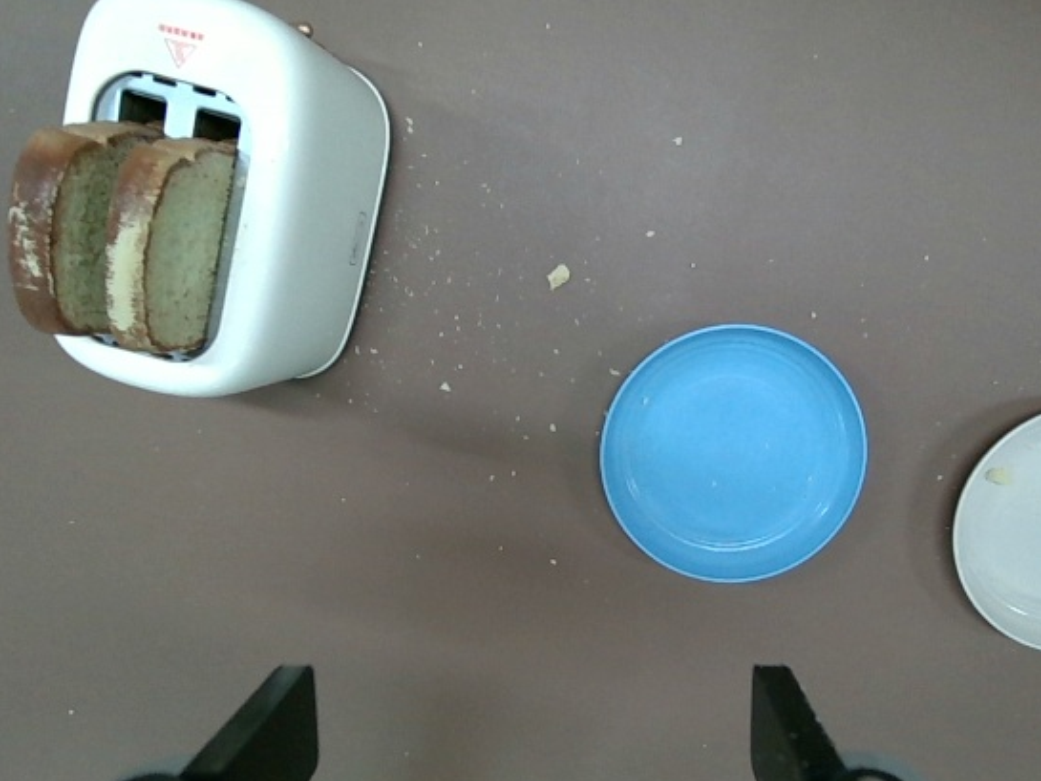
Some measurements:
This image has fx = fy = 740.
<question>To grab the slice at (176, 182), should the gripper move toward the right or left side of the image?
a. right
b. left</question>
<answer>b</answer>
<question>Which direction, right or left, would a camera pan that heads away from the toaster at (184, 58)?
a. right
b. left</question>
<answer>a</answer>
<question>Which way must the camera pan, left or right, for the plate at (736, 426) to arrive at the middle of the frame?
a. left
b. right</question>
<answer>b</answer>
